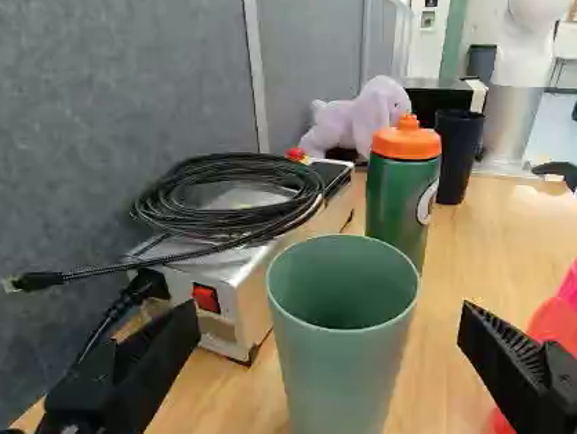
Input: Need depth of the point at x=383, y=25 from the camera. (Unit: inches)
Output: Its depth is about 55.9 inches.
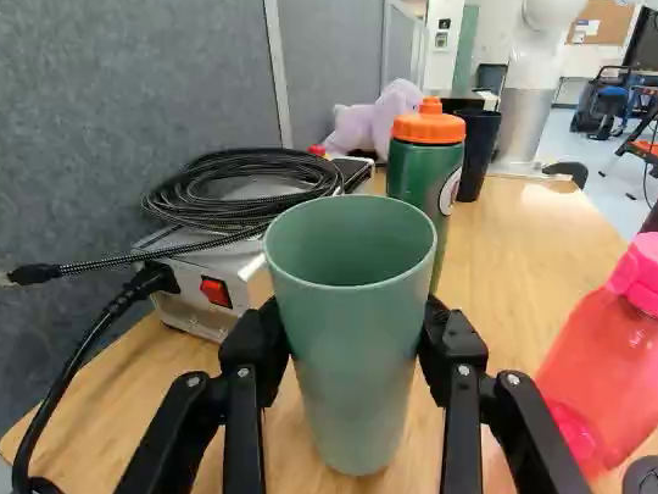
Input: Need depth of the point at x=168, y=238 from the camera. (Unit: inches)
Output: Its depth is about 11.3 inches.
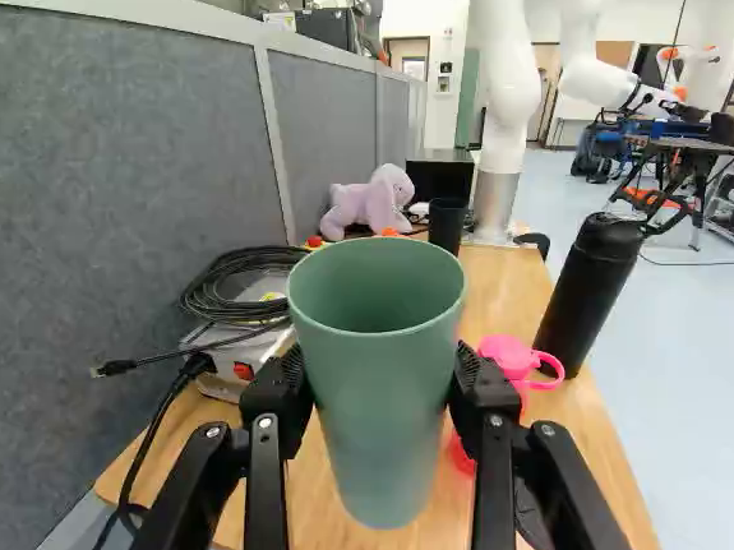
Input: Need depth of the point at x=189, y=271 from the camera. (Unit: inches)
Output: Its depth is about 19.8 inches.
